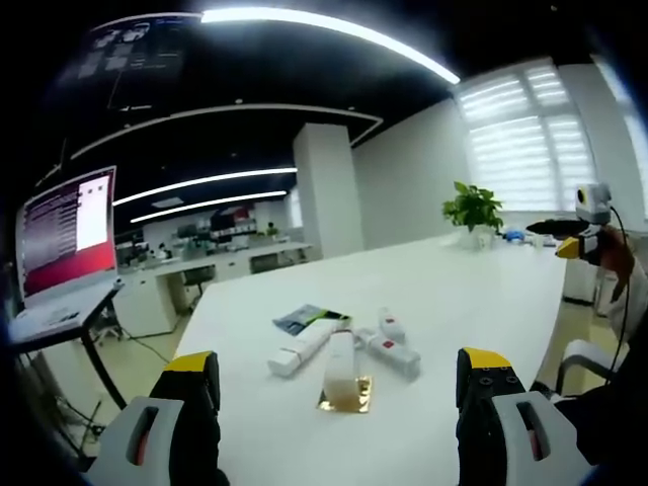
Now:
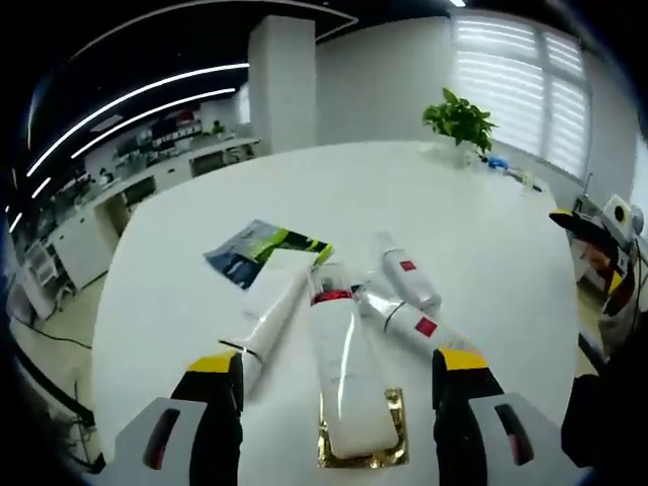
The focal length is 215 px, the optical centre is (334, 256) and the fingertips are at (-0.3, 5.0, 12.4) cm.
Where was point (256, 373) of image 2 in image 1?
[297, 364]
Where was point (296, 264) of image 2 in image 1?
[327, 325]
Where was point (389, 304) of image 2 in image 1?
[371, 336]
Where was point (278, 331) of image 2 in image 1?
[312, 352]
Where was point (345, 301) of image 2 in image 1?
[347, 333]
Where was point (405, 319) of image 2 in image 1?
[378, 341]
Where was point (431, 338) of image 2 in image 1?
[390, 349]
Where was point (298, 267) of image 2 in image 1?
[329, 326]
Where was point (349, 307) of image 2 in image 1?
[348, 335]
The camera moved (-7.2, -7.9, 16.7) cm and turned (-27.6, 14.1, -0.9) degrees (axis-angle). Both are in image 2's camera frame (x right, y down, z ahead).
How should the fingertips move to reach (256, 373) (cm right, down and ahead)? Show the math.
Same point in image 1: (297, 364)
Lens distortion: noticeable, but triangulation still works here
With the camera's turn undone = (297, 364) rotated by (27.6, -14.1, 0.9) degrees = (245, 254)
Parallax in y = 254 - 373 = -119 px
Pixels from centre = 254 - 256 = -2 px
Depth = (focal length * move down - pixels from centre * move ahead) / parallax = (215 * (-7.9) - (-2) * 16.7) / (-119) = (-1698.5 - (-33.4)) / (-119) = -1665.1 / (-119) = 14.0 cm
Right of the camera: about -5.9 cm
Down from the camera: about 9.0 cm
Offset = (right, down, depth) - fingertips = (-5.9, 9.0, 14.0) - (-0.3, 5.0, 12.4) = (-5.6, 4.0, 1.6) cm
Between the fingers? no
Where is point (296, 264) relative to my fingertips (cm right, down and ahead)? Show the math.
Same point in image 1: (327, 325)
Lens distortion: too large to triangulate
Depth: about 24.7 cm
Right of the camera = (x - centre x) * depth / focal length = (296 - 334) * 24.7 / 215 = -4.4 cm
Down from the camera = (y - centre y) * depth / focal length = (264 - 256) * 24.7 / 215 = 0.9 cm
Offset = (right, down, depth) - fingertips = (-4.4, 0.9, 24.7) - (-0.3, 5.0, 12.4) = (-4.1, -4.1, 12.3) cm
Between the fingers? no
